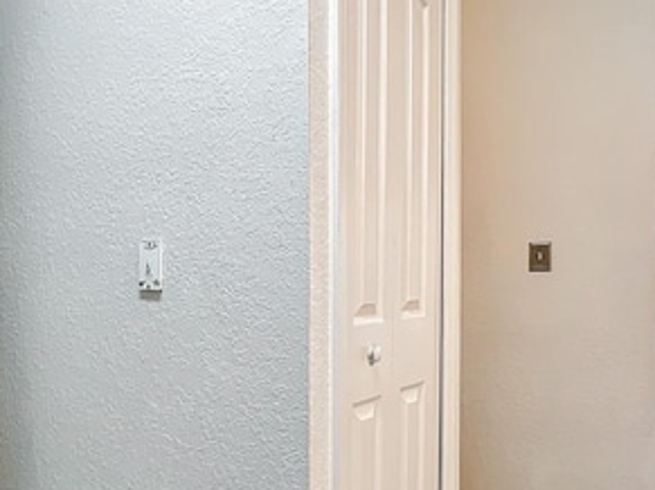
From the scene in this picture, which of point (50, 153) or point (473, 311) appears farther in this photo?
point (473, 311)

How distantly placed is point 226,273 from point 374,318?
38cm

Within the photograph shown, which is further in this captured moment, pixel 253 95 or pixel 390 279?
pixel 390 279

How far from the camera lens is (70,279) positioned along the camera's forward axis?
4.88ft

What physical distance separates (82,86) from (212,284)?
69 cm

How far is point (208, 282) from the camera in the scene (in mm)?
1253

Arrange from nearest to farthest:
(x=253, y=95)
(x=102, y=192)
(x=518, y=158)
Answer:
(x=253, y=95) → (x=102, y=192) → (x=518, y=158)

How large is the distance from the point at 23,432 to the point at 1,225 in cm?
62

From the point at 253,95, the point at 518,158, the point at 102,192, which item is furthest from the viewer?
the point at 518,158

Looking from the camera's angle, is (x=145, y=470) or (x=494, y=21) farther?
(x=494, y=21)

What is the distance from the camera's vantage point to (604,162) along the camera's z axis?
2544 millimetres

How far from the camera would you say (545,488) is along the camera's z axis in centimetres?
259

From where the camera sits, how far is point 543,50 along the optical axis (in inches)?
105

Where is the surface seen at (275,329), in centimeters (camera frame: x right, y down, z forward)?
(-11, 16, 116)

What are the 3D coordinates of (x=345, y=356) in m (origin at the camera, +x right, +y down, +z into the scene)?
(0.02, 0.23, 1.23)

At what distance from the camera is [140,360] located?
1.35 meters

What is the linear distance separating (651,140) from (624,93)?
7.9 inches

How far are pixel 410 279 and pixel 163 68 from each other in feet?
2.61

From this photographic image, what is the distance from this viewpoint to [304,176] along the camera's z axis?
1144 mm

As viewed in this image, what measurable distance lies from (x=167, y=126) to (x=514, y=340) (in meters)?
1.86

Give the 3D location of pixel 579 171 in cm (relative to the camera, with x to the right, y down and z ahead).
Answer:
(91, -27, 258)

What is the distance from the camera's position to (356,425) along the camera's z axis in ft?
4.37

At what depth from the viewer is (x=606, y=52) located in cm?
255
